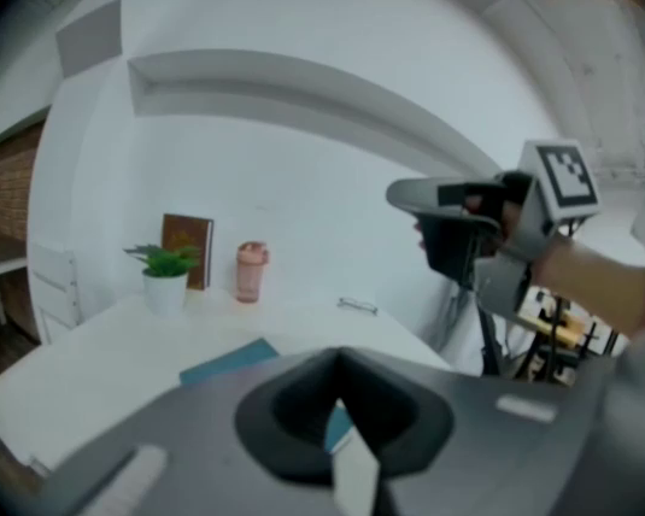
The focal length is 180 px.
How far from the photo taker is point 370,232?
0.656 m

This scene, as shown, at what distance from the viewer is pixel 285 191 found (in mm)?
571

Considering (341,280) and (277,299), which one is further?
(341,280)

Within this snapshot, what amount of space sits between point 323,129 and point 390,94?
0.821 ft

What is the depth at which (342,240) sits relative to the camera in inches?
25.16

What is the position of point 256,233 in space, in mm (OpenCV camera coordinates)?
(-216, -80, 574)

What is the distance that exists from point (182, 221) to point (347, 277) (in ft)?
1.899

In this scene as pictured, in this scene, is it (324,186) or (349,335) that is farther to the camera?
(324,186)

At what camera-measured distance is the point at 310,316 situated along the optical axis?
1.714 ft

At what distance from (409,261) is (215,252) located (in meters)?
0.734

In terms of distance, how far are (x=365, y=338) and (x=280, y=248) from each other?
381mm

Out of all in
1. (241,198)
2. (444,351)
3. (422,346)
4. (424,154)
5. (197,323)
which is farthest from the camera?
(444,351)

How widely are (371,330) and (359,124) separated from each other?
713 mm

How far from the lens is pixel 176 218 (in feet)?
1.527

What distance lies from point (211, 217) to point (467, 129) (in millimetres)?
1000

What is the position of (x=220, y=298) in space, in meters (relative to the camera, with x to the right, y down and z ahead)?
(-0.313, 0.123, 0.514)

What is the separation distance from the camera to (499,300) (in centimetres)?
10.5

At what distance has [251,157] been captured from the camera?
52.9 cm

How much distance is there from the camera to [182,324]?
347 mm

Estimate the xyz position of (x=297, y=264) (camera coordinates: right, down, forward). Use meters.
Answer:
(-0.087, 0.023, 0.618)

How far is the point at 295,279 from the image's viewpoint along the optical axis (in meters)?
0.625

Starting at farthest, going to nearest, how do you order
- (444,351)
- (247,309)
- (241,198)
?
(444,351)
(241,198)
(247,309)

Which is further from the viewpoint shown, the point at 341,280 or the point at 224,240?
the point at 341,280
